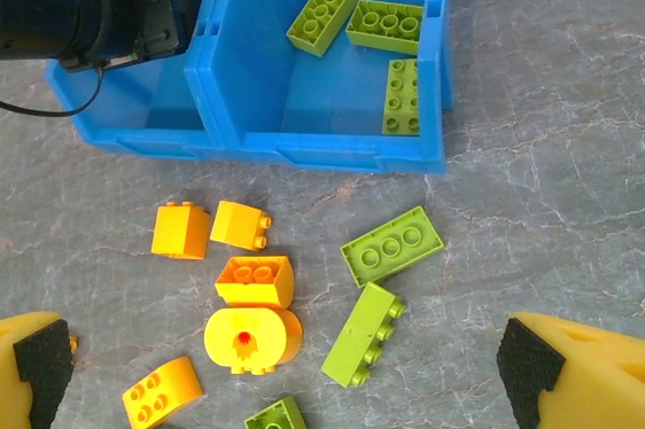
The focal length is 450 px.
Q: Which vertical direction in the frame gets the blue tray at 255,140 over to the loose bricks at 394,243?
A: down
Q: Gripper needs to line up with the blue tray at 255,140. Right or left?
A: left
Q: Which side is the blue tray at 255,140 on compared to the loose bricks at 394,243 in the image, right or left?
A: left
